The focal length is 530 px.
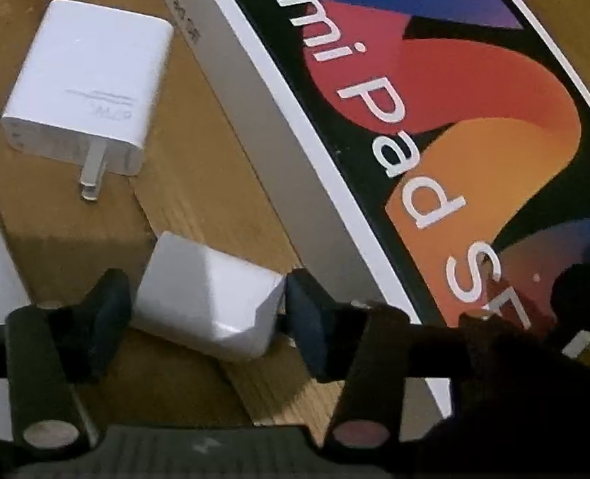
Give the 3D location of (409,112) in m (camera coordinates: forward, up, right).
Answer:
(0.193, 0.046, 0.044)

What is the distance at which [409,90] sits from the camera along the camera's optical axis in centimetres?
19.7

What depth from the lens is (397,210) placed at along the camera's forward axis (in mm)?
176

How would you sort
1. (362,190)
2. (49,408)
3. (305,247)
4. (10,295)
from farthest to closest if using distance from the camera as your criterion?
(305,247)
(362,190)
(10,295)
(49,408)

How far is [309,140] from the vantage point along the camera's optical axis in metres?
0.174

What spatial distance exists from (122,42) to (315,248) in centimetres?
10.5

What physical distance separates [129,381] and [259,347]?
0.159 ft

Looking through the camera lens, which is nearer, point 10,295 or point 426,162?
point 10,295

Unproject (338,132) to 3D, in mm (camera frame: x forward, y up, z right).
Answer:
(179, 36, 15)

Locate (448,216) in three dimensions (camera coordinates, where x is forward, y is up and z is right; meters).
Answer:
(0.182, 0.007, 0.055)

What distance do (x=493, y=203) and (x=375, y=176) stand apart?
51mm

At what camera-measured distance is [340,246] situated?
0.175 m

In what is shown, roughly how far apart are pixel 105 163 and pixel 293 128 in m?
0.069

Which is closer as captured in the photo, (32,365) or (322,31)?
(32,365)

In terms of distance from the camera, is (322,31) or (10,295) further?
(322,31)

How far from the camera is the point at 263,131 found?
0.628 feet

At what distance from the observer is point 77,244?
0.178 meters

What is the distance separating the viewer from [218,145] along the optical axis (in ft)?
0.684

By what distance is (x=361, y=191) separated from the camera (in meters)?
0.174

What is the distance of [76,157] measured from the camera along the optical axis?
7.12 inches

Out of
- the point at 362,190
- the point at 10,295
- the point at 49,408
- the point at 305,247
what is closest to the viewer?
the point at 49,408

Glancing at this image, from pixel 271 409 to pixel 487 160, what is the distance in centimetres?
12.3

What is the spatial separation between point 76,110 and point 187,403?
108 mm
